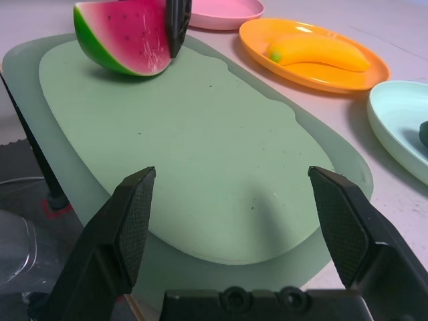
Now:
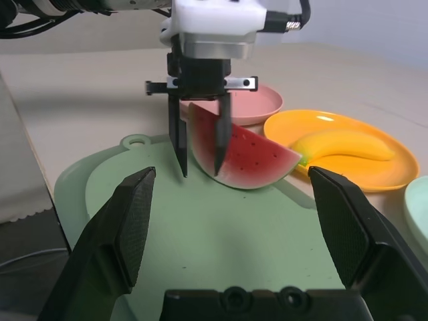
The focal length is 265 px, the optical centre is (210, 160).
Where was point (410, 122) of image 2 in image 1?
[392, 44]
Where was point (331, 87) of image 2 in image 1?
[318, 7]
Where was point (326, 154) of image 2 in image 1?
[300, 61]
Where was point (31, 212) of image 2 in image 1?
[5, 142]
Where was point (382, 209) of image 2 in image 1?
[347, 110]
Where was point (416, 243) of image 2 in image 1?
[372, 137]
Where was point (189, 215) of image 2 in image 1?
[148, 99]
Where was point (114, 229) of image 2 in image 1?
on the gripper
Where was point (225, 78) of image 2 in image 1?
out of view
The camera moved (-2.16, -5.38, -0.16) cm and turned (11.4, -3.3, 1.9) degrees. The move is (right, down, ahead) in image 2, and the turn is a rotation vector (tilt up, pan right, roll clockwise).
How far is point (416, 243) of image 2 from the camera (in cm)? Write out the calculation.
Match in image 1: (372, 137)
Lens distortion: small
With the camera's turn undone = (372, 137) rotated by (-11.4, 3.3, -1.9) degrees = (394, 184)
Disparity in y = 184 - 243 = -59 px
Pixels from centre = 184 - 160 = 24 px
Depth = (focal length × move down - pixels from centre × move ahead) / disparity = (265 × (-5.38) - 24 × (-0.16)) / (-59) = (-1425.7 - (-3.84)) / (-59) = -1421.86 / (-59) = 24.1 cm
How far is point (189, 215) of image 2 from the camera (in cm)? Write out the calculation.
Match in image 1: (148, 99)
Lens distortion: small
With the camera's turn undone = (148, 99) rotated by (-11.4, 3.3, -1.9) degrees = (164, 155)
Disparity in y = 155 - 215 = -60 px
Pixels from centre = 155 - 160 = -5 px
Depth = (focal length × move down - pixels from centre × move ahead) / disparity = (265 × (-5.38) - (-5) × (-0.16)) / (-60) = (-1425.7 - 0.8) / (-60) = -1426.5 / (-60) = 23.8 cm
